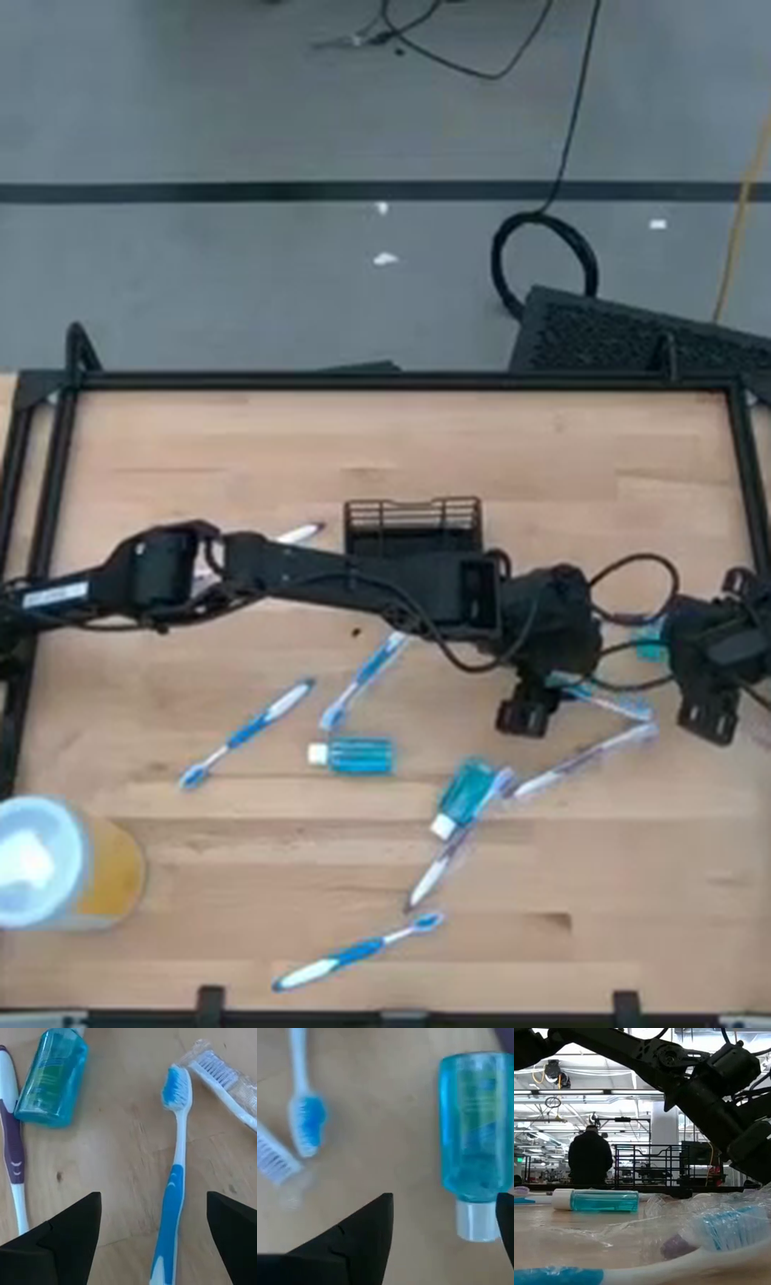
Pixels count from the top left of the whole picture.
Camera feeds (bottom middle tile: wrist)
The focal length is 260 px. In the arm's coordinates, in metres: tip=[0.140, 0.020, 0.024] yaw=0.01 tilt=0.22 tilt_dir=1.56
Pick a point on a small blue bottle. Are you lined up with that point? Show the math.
Small blue bottle: at (477, 1134)
Spot straight below the gripper: (439, 1184)
Error right in the image ≈ 0.015 m
Error up in the image ≈ 0.029 m
Image right, in the arm's axes = (cos(yaw), sin(yaw)) = (cos(0.01), sin(0.01)) = (1.000, 0.010)
Image up, in the arm's axes = (-sin(yaw), cos(yaw)) = (-0.010, 1.000)
Move = error right * image right + error up * image up = 0.015 * (1.000, 0.010) + 0.029 * (-0.010, 1.000) = (0.015, 0.029) m
Goal = tip + move = (0.140, 0.020) + (0.015, 0.029) = (0.155, 0.049) m
Length of the move = sqrt(0.015^2 + 0.029^2) = 0.033 m
Lined up (within 0.02 m)? 0.033 >= 0.02, so no
